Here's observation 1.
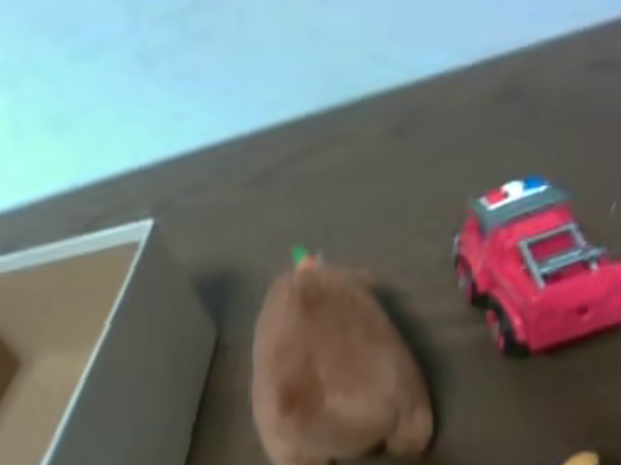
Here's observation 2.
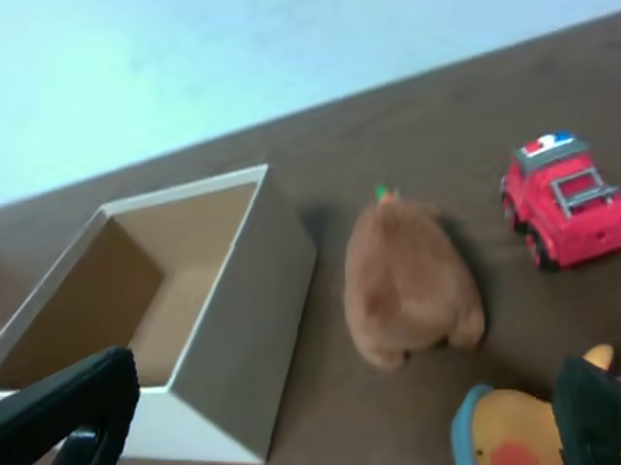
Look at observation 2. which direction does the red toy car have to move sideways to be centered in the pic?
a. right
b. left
b

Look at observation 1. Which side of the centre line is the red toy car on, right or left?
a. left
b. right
b

